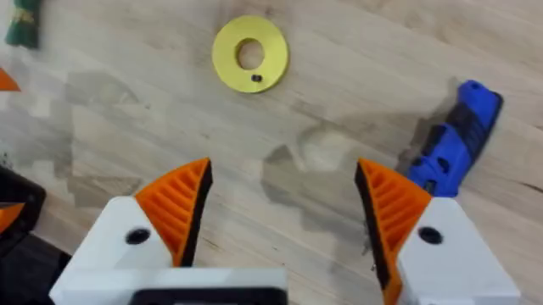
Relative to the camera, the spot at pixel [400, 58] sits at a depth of 352 millimeters.
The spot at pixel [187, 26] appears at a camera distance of 383 millimeters.
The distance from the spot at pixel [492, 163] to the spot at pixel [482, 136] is 56 millimeters.
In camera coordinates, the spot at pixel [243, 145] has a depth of 386 millimeters.
